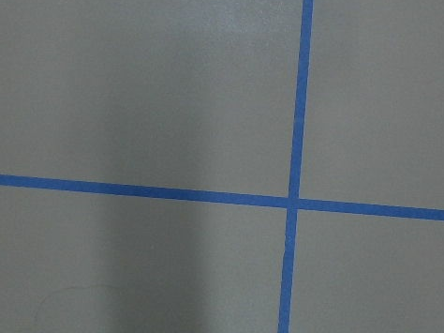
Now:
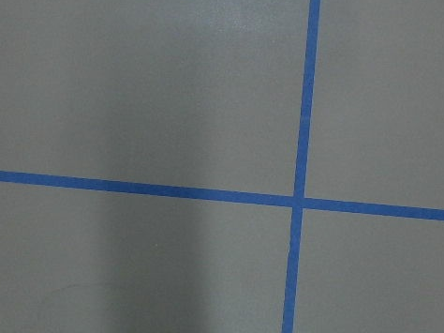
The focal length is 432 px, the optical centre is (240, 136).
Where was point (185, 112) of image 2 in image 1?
[180, 114]
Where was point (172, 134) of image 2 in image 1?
[168, 137]
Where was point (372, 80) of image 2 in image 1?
[365, 81]
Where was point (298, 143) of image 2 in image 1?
[292, 144]
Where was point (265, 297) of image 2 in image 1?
[261, 298]
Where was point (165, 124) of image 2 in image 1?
[160, 127]
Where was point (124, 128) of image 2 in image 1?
[120, 131]
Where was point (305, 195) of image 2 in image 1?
[300, 196]
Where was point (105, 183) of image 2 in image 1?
[102, 186]
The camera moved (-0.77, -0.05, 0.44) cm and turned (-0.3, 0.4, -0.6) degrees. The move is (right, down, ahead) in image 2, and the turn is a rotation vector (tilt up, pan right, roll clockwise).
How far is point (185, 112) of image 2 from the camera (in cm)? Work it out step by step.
Match in image 1: (180, 114)
Lens distortion: small
Corrected for the turn = (180, 114) rotated by (0.3, -0.4, 0.6) degrees = (177, 111)
Parallax in x = 177 − 185 = -8 px, too small to triangulate
Estimated depth ≈ 40.8 cm
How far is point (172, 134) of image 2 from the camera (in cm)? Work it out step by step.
Match in image 1: (168, 137)
Lens distortion: small
Corrected for the turn = (168, 137) rotated by (0.3, -0.4, 0.6) degrees = (165, 134)
Parallax in x = 165 − 172 = -7 px, too small to triangulate
Estimated depth ≈ 40.6 cm
